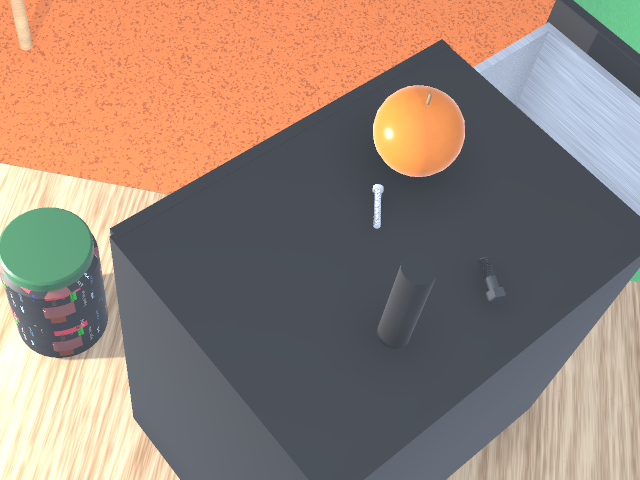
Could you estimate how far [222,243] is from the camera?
644 millimetres

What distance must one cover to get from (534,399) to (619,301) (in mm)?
191

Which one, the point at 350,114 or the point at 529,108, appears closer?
the point at 350,114

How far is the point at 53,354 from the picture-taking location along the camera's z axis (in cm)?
92.0

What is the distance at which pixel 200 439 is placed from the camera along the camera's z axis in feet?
2.399

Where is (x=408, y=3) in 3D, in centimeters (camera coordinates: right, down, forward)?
(22.2, -59.2, 235.2)

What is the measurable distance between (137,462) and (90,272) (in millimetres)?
188

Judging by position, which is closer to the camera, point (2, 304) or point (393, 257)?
point (393, 257)

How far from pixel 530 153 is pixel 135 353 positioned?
350mm

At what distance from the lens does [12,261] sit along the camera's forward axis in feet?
2.691

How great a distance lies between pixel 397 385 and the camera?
1.975ft

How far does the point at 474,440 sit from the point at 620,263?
236mm

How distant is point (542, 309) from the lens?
64.5cm

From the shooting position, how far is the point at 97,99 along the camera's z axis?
207.1 cm

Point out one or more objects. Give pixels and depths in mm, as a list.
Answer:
- cylinder (407,299): 561 mm

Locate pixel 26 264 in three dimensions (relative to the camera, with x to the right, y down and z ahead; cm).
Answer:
(-25.6, 2.1, 82.0)

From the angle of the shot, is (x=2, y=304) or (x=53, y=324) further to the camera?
(x=2, y=304)

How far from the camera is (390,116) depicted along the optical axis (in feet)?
2.153
